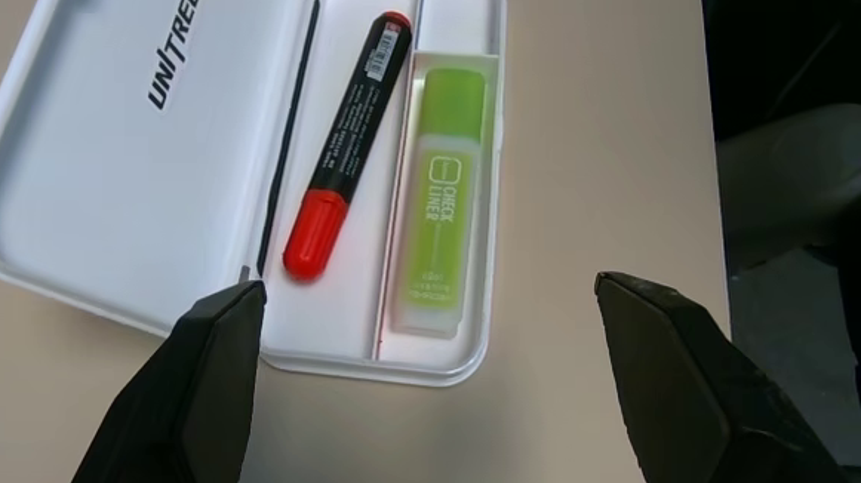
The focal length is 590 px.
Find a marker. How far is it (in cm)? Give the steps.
Pixel: (335, 178)
Edge pixels: (328, 138), (368, 154)
Apparent span = sqrt((368 - 328)^2 + (154 - 138)^2) = 43 px
Actual span: about 1.6 cm
Depth = focal length * actual span / apparent span = 590 * 1.6 / 43 = 22.0 cm
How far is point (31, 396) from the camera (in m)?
0.20
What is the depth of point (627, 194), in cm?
23.1
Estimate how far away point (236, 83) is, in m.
0.22
